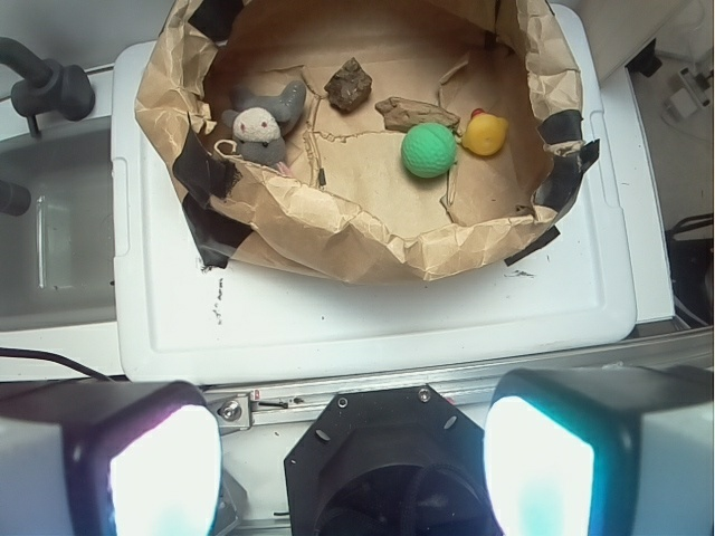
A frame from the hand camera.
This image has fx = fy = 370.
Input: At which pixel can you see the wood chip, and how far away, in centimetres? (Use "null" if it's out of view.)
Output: (416, 113), 28.3 cm
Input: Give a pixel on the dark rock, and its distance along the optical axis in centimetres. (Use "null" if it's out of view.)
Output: (349, 84), 28.0 cm
